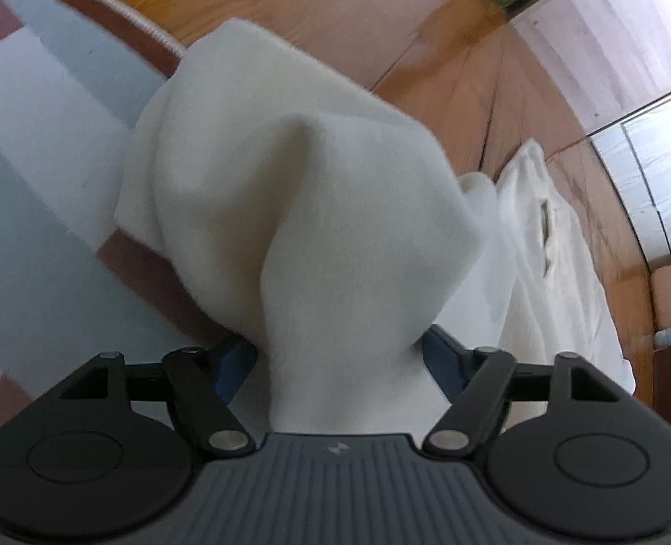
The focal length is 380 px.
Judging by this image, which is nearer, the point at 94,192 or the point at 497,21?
the point at 94,192

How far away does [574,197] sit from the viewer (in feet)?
1.857

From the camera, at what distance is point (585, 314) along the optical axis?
399 mm

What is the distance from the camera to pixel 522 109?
1.718 feet

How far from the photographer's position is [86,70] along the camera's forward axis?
134 mm

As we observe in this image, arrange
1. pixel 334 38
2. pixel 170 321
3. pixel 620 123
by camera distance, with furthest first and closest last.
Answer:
pixel 620 123, pixel 334 38, pixel 170 321

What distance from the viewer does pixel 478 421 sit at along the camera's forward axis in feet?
0.220

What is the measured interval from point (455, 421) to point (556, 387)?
0.095ft

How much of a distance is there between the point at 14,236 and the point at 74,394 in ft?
0.265

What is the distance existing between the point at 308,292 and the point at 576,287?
42.1 cm

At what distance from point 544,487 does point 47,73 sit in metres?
0.228

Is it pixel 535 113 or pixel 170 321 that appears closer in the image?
pixel 170 321

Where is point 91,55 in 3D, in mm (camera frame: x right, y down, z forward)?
(-125, -109, 136)

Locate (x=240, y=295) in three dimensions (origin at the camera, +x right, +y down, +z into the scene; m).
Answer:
(-0.032, 0.008, 0.123)

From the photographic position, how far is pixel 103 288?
0.125 m

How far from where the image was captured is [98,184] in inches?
5.18

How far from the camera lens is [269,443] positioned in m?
0.064

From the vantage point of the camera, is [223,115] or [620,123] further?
[620,123]

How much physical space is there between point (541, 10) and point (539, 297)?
92.8 cm

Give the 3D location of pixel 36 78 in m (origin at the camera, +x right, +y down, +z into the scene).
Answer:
(-0.142, -0.089, 0.116)

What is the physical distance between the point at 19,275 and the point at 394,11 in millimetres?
431

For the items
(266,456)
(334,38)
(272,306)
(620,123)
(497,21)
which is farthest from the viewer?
(620,123)

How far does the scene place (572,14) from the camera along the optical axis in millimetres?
685
